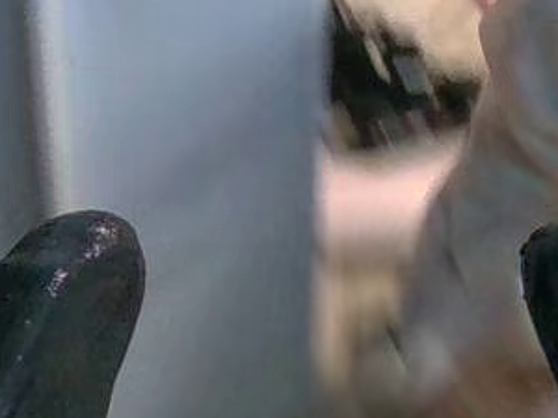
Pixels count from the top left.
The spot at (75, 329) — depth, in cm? 8 centimetres.
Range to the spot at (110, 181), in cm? 39 centimetres.
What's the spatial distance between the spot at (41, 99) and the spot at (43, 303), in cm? 32 centimetres.
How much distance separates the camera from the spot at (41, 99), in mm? 367 millimetres.
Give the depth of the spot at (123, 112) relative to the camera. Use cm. 38 centimetres.
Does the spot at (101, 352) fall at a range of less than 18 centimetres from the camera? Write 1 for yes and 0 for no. 1
